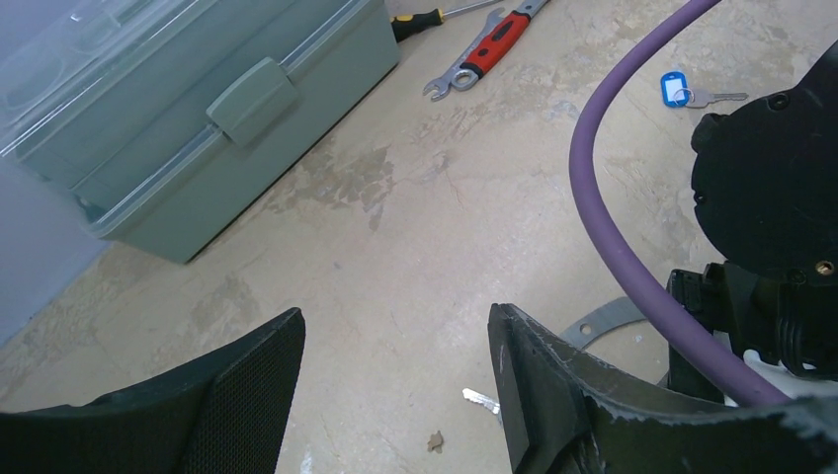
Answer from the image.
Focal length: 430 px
Q1. Within the frame, could more equal-width items be lined up side by side to the left of the toolbox at (170, 98) than to its right?
A1. no

Q2. If the image were mirrored left to right before planning, on which side, right or left, would the blue tag at (673, 81) appear?
A2. left

